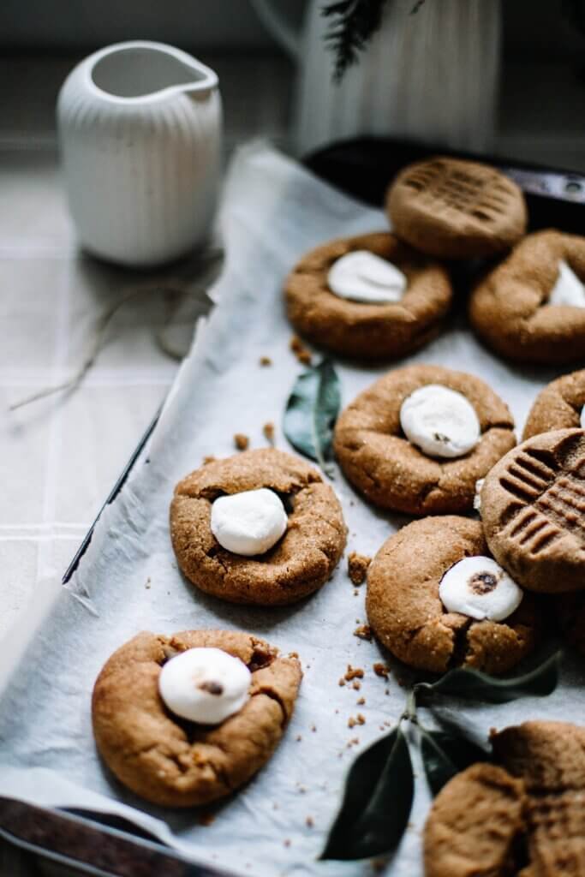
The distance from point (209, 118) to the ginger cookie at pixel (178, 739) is 279 mm.
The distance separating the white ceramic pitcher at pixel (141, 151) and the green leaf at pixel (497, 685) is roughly 277 mm.
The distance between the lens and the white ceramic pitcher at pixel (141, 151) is 628 mm.
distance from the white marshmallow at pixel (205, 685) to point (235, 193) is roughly 281 mm
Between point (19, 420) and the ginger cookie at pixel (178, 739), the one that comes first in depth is the ginger cookie at pixel (178, 739).
